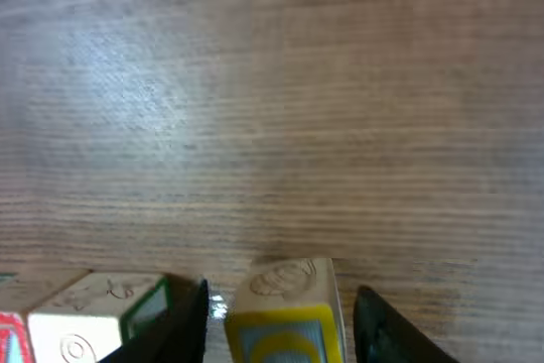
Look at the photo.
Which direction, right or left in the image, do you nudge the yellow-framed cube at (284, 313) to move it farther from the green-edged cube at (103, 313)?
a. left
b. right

b

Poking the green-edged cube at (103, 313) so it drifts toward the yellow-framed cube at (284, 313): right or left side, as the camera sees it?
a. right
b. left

b

